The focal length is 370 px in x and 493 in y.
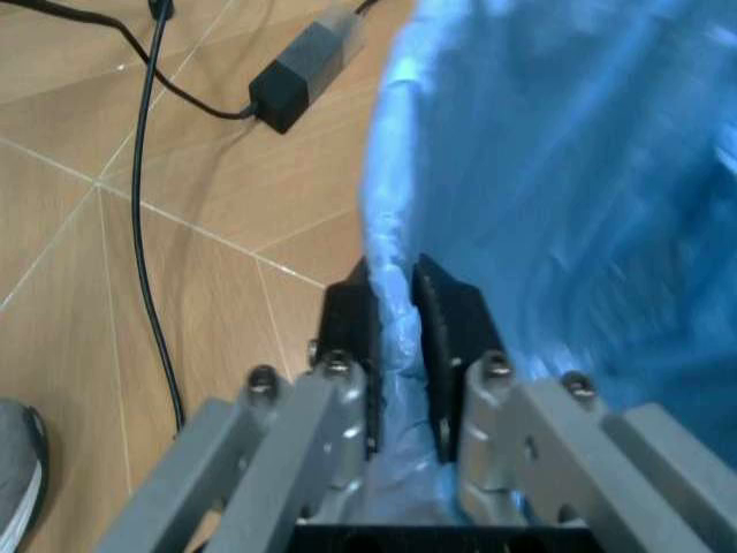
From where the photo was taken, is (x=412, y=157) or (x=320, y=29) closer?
(x=412, y=157)

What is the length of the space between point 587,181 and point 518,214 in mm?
34

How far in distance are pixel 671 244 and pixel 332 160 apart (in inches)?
12.83

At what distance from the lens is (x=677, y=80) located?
0.163 meters

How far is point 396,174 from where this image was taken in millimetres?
123

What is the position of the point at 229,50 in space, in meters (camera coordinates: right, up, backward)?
(-0.188, 0.231, -0.503)

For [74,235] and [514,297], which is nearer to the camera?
[514,297]

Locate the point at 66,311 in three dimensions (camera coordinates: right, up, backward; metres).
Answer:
(-0.283, -0.024, -0.345)

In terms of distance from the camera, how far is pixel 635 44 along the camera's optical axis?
0.505ft

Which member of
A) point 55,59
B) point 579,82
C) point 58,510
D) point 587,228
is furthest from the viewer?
point 55,59

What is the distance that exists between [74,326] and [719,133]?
0.470 metres

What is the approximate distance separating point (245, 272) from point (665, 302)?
0.332 metres

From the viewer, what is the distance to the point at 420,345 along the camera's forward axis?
115mm

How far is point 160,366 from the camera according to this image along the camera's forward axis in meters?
0.330

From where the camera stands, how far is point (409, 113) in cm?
12.9

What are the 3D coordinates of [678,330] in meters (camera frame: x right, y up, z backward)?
(0.168, -0.021, -0.201)

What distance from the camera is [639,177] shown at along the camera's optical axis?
18.2 centimetres

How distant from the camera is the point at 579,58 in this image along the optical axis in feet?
0.502

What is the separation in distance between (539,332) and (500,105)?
116 millimetres

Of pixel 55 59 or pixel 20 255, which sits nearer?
pixel 20 255

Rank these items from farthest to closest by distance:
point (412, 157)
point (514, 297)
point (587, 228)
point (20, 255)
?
point (20, 255) → point (514, 297) → point (587, 228) → point (412, 157)

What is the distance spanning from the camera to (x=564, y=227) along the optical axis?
199 mm

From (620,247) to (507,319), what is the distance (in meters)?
0.066
